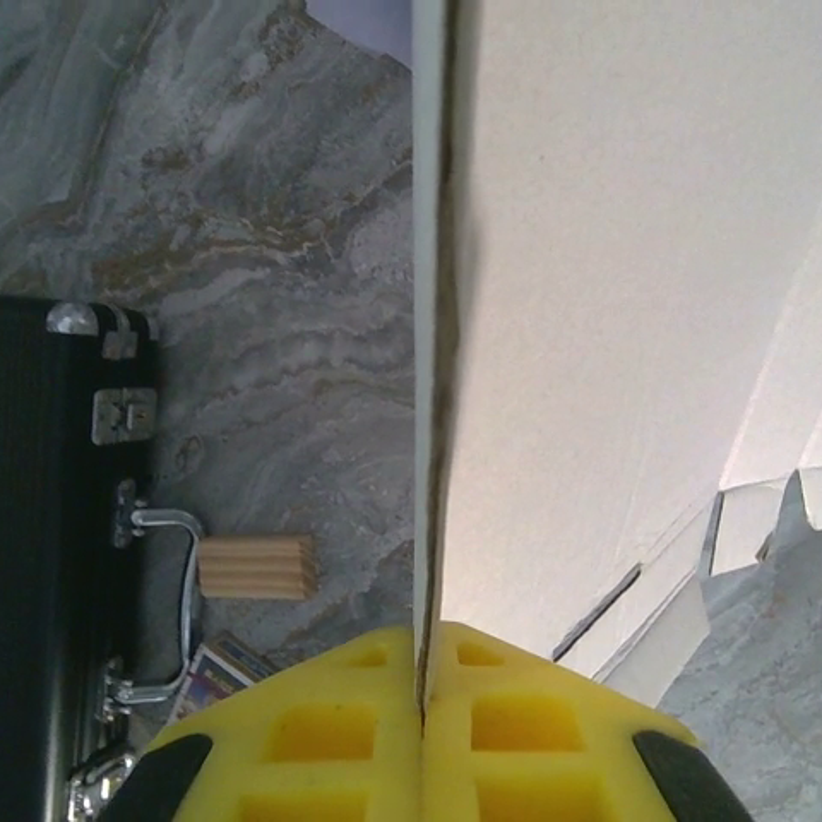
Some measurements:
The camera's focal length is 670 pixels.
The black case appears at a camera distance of 12.3 inches.
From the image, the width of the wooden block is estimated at 1.2 inches.
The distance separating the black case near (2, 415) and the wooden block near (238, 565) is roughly 5.2 inches.
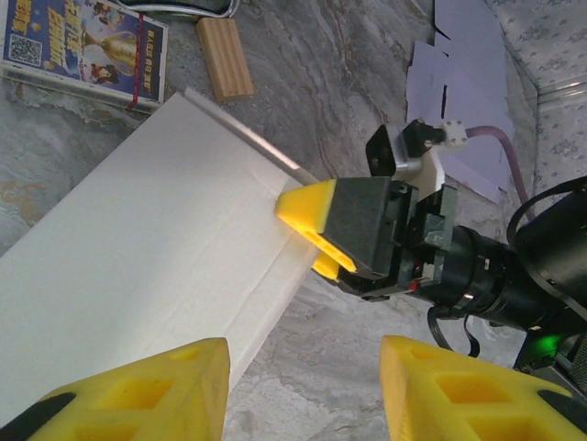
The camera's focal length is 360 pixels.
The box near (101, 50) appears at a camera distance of 8.7 inches.
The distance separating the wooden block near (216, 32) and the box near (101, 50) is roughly 3.6 inches.
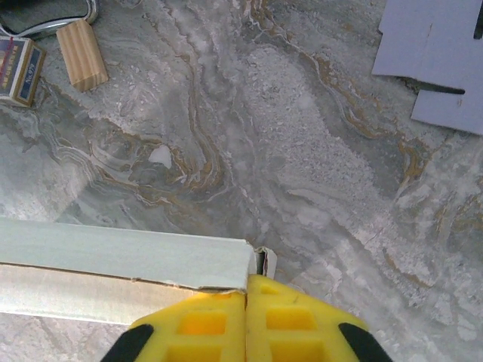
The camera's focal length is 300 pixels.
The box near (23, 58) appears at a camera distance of 10.4 inches.
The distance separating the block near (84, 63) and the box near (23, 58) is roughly 2.4 inches.
